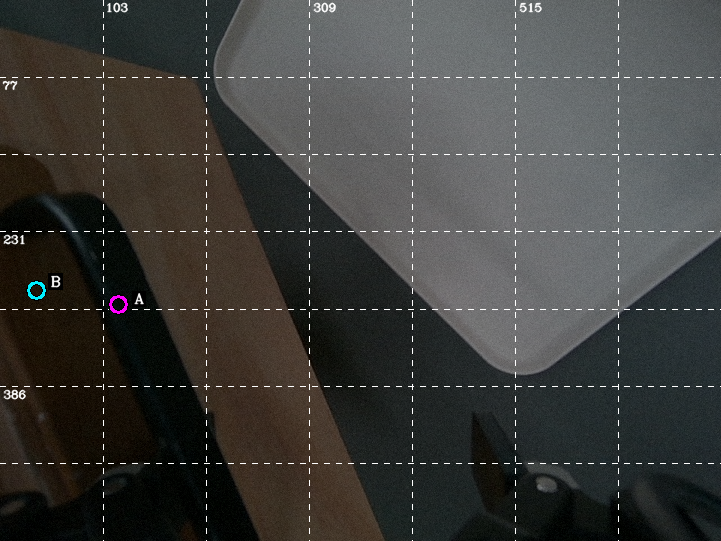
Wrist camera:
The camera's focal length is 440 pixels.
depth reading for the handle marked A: 10.9 centimeters
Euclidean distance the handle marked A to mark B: 5.0 centimeters
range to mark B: 13.7 centimeters
